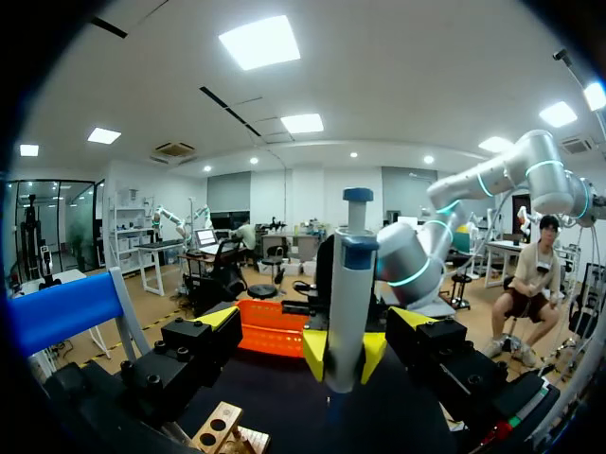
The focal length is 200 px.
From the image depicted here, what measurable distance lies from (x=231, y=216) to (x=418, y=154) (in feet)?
16.945

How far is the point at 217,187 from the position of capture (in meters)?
5.501

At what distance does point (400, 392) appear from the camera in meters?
0.285

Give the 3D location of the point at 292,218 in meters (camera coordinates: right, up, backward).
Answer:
(-0.540, 0.496, -5.347)

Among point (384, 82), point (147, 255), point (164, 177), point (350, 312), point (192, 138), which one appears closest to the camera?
point (350, 312)

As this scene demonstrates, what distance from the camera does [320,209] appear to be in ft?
16.970

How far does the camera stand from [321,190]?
5135mm

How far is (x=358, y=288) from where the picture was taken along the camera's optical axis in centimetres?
10.9

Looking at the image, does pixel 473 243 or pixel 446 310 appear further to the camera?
pixel 473 243

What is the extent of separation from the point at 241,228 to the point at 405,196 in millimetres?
4324

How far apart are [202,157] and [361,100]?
3.555 metres

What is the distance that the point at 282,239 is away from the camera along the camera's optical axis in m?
4.061

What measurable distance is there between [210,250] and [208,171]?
4.019 meters

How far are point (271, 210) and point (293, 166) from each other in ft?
4.347

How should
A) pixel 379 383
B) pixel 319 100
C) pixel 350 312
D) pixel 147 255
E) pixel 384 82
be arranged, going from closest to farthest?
pixel 350 312 < pixel 379 383 < pixel 384 82 < pixel 319 100 < pixel 147 255

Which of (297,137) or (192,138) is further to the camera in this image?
(297,137)

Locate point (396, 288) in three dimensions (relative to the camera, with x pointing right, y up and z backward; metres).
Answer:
(0.169, -0.104, -0.372)

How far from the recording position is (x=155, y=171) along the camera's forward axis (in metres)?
3.717

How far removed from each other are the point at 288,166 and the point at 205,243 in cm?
371.9

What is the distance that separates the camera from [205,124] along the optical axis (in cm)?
245.8

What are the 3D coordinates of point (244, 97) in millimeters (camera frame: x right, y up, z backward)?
(-839, 1725, -1956)

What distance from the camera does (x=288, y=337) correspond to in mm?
419

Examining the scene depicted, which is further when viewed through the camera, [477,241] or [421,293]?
[477,241]
